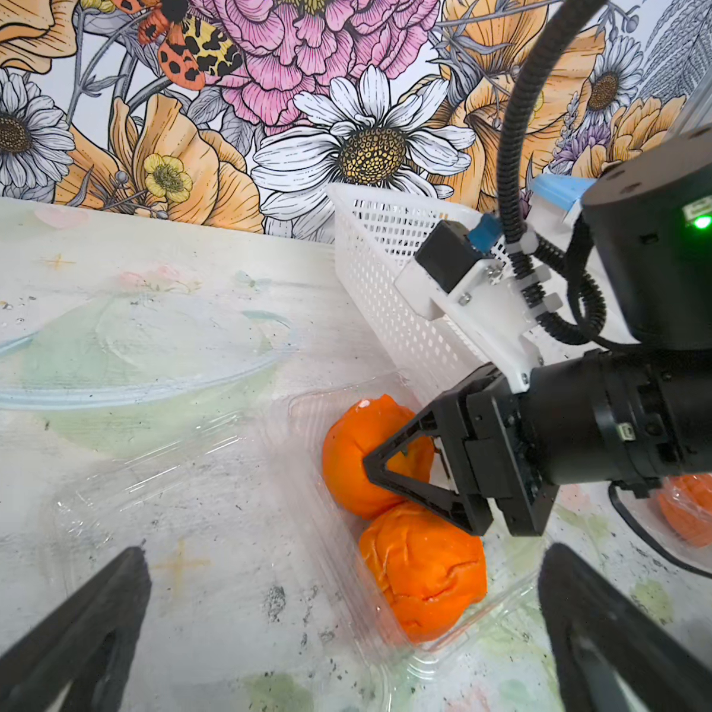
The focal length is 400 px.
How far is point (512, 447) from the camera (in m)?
0.181
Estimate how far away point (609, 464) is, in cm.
17.0
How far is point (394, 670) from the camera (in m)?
0.216
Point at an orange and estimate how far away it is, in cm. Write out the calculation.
Pixel: (423, 557)
Opposite edges: (382, 591), (477, 538)
Span in pixels = √((477 − 382)² + (591 − 538)²) = 109 px
Actual span ≈ 5.8 cm
Depth = focal length × actual span ÷ span in pixels = 400 × 5.8 ÷ 109 = 21.3 cm
